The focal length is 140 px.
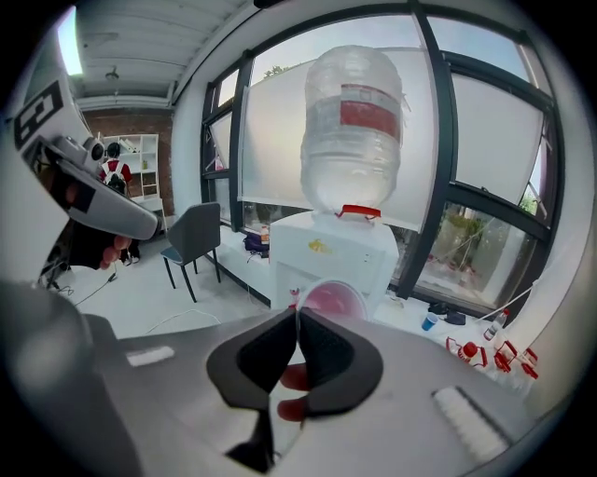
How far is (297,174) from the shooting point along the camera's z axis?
1.024 meters

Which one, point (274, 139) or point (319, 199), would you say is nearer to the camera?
point (319, 199)

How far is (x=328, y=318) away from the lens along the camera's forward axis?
3.37 inches

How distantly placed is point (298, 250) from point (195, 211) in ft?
2.574

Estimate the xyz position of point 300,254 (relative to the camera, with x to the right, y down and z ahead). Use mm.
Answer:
(5, 36, 317)

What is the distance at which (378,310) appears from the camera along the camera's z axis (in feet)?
2.085

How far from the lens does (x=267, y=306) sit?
107.0 cm

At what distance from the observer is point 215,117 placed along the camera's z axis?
1343 millimetres

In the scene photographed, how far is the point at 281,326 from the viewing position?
8.3 centimetres

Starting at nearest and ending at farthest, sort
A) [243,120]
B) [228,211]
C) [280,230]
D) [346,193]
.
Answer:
[346,193] < [280,230] < [243,120] < [228,211]

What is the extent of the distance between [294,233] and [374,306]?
240 millimetres

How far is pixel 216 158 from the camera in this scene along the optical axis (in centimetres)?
164.9

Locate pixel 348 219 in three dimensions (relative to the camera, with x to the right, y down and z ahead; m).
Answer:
(0.118, -0.047, 0.321)

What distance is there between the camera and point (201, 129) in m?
1.523

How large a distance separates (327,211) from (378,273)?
189 millimetres

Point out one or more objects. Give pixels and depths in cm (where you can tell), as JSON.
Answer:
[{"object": "dark chair", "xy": [194, 238], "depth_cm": 82.6}, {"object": "white water dispenser", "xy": [328, 254]}]

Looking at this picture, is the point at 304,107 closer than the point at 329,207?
No

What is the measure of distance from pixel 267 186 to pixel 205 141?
1.502 m
